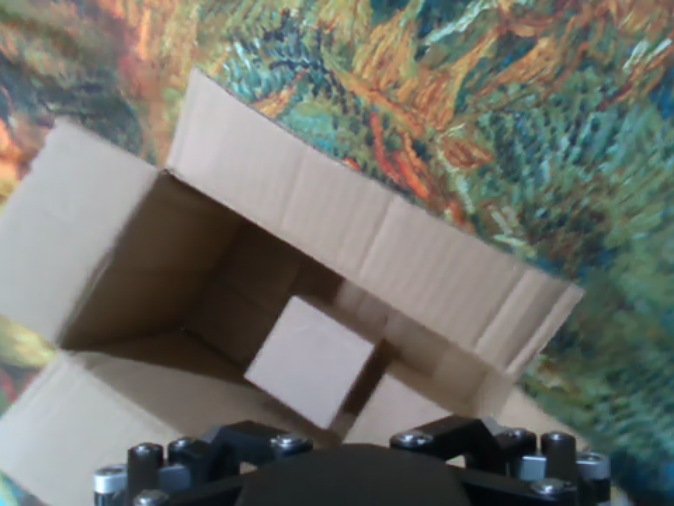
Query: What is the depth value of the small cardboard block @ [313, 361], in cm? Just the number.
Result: 38
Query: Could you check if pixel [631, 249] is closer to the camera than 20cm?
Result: nope
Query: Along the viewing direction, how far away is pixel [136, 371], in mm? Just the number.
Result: 352
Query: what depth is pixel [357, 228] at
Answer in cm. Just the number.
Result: 28
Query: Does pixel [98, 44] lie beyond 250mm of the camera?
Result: yep
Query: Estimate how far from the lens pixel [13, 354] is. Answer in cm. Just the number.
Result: 49
